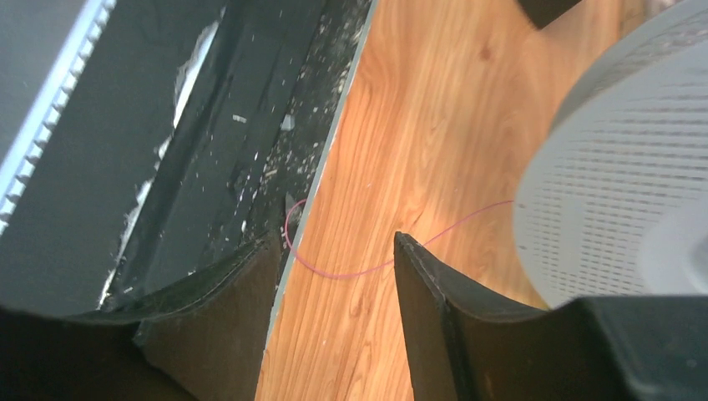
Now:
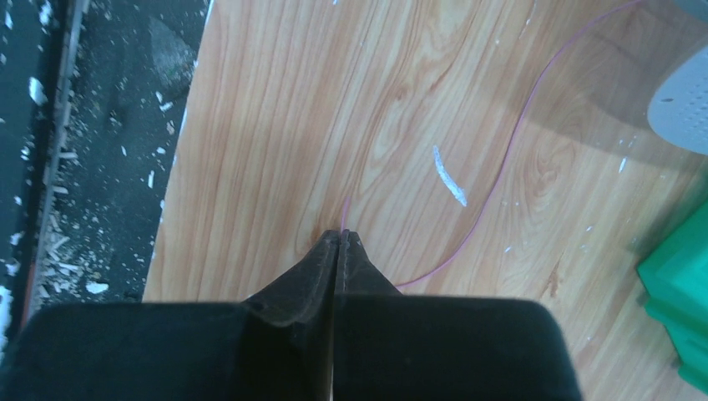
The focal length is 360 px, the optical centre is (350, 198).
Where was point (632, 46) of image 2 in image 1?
[510, 199]
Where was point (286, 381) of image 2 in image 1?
on the gripper
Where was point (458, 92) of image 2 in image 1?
[427, 224]
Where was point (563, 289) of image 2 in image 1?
hidden
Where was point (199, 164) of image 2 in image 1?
[305, 262]
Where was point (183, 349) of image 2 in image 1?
on the gripper
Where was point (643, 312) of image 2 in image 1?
hidden
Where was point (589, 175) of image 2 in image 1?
[505, 268]
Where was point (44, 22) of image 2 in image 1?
[252, 198]
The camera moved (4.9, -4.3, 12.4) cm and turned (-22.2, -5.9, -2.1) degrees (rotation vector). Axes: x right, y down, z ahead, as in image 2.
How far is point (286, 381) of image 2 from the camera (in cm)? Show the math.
Same point in image 1: it moves with the camera, so can't triangulate
Estimated depth ≈ 5.7 cm
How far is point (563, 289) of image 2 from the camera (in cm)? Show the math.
Same point in image 1: hidden, so can't triangulate
Estimated depth ≈ 20.8 cm
